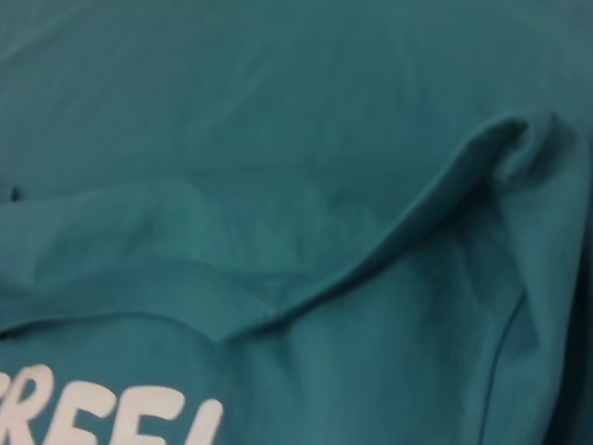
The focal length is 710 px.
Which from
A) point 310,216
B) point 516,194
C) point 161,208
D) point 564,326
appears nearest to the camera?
point 564,326

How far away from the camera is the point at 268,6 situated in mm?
425

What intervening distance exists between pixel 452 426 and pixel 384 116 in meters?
0.152

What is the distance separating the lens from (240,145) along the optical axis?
377mm

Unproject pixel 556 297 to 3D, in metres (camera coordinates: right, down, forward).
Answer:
(0.091, 0.027, 0.251)

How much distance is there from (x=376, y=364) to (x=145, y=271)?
0.146 m

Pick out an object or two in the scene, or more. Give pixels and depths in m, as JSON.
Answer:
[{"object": "shirt", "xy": [309, 134], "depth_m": 0.357}, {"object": "lettering", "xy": [75, 433], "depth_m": 0.332}]

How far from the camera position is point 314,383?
283 millimetres

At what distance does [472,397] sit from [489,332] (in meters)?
0.025

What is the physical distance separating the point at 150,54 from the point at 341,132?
0.174 metres

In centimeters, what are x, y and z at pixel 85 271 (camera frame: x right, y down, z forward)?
(-11.5, 2.7, 38.8)

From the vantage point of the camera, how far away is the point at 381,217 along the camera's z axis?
1.010ft

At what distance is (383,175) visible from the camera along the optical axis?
32.0 cm

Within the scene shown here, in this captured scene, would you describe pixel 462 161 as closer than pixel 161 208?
Yes

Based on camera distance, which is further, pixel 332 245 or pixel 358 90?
pixel 358 90

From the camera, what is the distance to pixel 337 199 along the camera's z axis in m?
0.323

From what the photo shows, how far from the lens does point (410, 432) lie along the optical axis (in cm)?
25.3

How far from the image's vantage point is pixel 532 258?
0.864 ft
